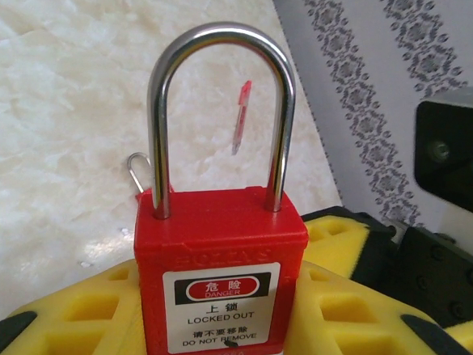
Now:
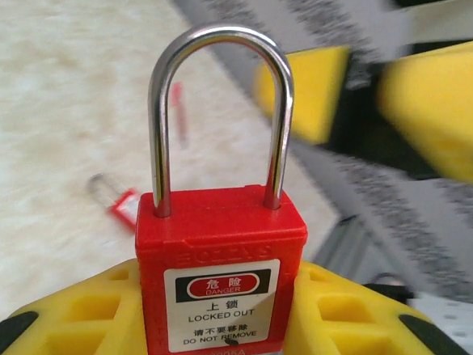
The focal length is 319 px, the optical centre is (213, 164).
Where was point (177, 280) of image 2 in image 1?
moved
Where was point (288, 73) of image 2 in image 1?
moved
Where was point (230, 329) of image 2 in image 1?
moved
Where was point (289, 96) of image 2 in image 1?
moved
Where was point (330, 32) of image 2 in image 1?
[432, 82]
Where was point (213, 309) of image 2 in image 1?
moved
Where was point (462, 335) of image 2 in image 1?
out of view
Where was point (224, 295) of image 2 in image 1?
moved
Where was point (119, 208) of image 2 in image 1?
hidden
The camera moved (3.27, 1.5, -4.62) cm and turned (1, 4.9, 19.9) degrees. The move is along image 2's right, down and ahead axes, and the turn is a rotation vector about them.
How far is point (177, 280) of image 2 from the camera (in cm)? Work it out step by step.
In image 1: it moved, so can't triangulate
Depth ~ 7.1 cm
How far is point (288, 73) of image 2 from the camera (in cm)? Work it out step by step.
In image 1: it moved, so can't triangulate
Depth ~ 6.2 cm
